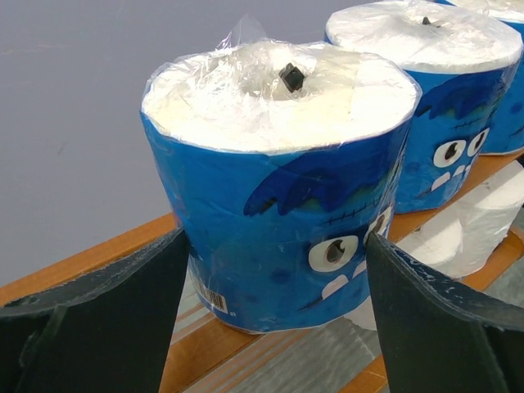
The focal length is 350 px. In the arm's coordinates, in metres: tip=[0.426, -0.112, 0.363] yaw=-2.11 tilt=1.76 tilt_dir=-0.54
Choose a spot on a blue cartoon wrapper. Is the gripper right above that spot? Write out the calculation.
Blue cartoon wrapper: at (277, 147)
Spot straight below the gripper: (277, 240)
Offset right in the picture: about 0.002 m
Offset up in the picture: about -0.020 m, after correcting for the viewing angle (in raw pixels, the point is above the landing spot)
Picture right, in the arm's axes = (cos(yaw), sin(yaw)) = (cos(-2.11), sin(-2.11)) = (-0.513, -0.858)
Picture up, in the arm's axes = (-sin(yaw), cos(yaw)) = (0.858, -0.513)
Move = offset right * picture right + offset up * picture up = 0.002 * (-0.513, -0.858) + (-0.020) * (0.858, -0.513) = (-0.018, 0.009) m
Target = tip + move = (0.426, -0.112) + (-0.018, 0.009) = (0.408, -0.103) m
Distance to move = sqrt((-0.018)^2 + 0.009^2) = 0.02012 m
Lined up (within 0.02 m)? 0.02012 >= 0.02, so no
